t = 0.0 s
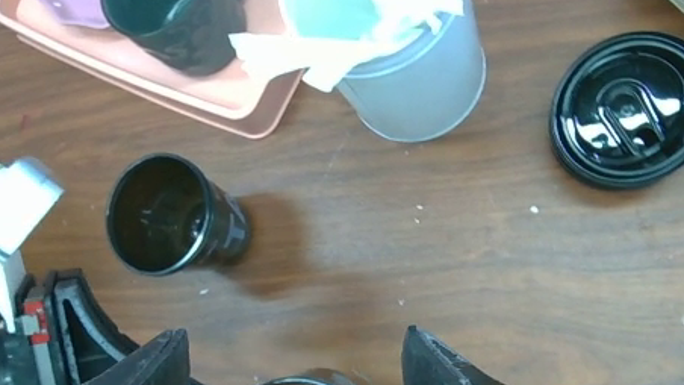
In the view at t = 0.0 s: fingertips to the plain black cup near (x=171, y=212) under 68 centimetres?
Yes
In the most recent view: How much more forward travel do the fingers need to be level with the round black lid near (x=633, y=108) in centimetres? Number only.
22.9
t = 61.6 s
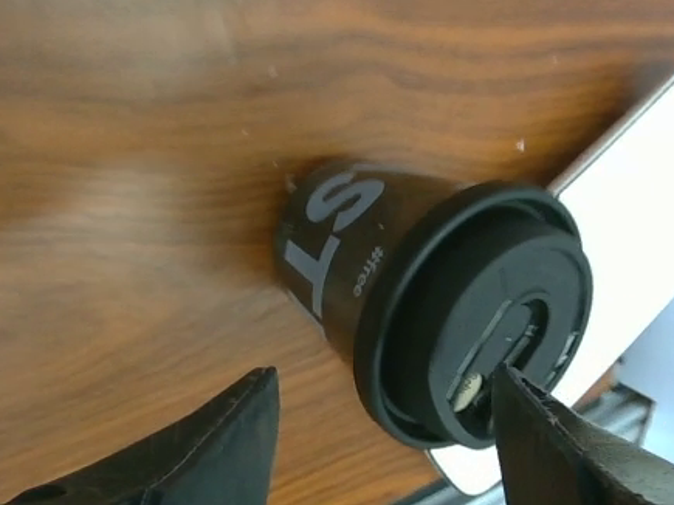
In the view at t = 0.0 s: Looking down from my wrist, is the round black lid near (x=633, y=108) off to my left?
No
